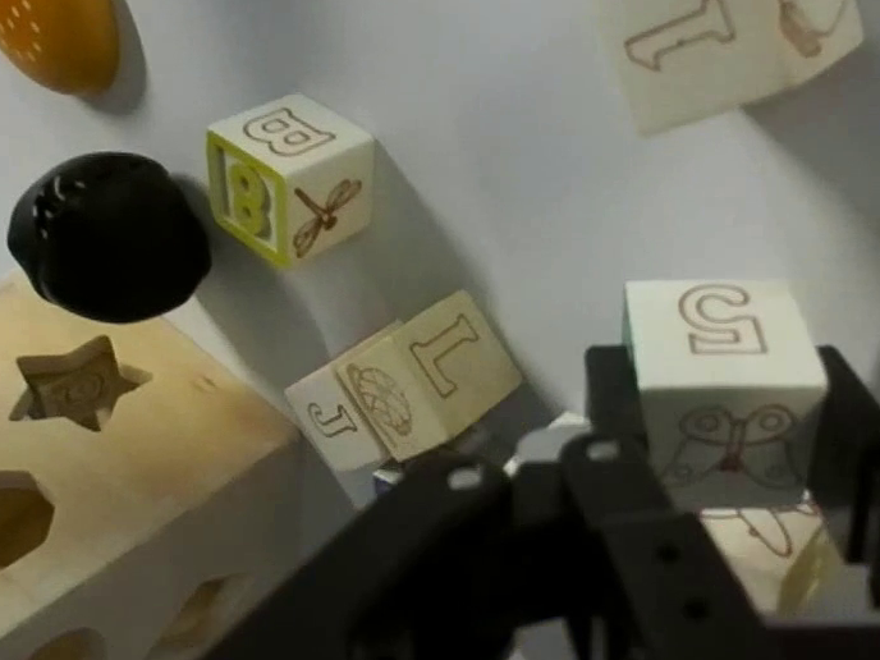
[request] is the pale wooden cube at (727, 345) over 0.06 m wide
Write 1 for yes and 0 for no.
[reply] 0
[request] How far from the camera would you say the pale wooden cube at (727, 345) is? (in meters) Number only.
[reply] 0.158
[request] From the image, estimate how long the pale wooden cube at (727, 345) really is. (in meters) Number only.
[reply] 0.041
